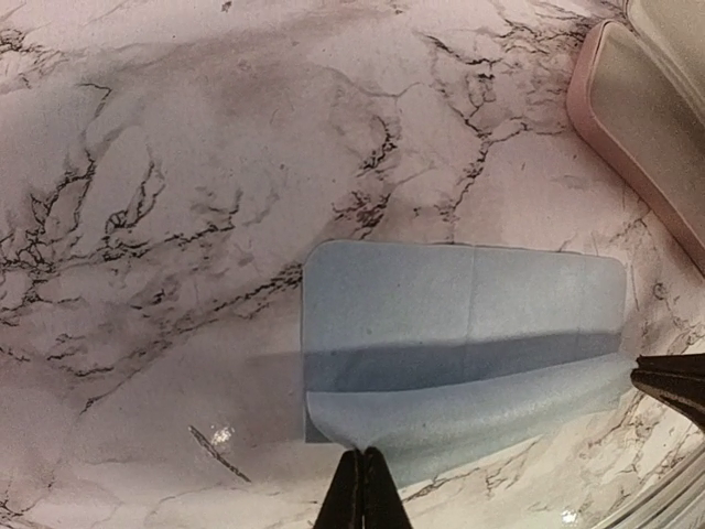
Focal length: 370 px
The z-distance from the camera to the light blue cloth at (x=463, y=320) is 125 mm.
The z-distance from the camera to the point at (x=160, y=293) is 107 mm.
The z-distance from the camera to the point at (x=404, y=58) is 117 mm.
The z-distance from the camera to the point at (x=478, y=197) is 123 mm.
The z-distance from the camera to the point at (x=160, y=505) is 109 mm.
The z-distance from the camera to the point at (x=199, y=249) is 109 mm.
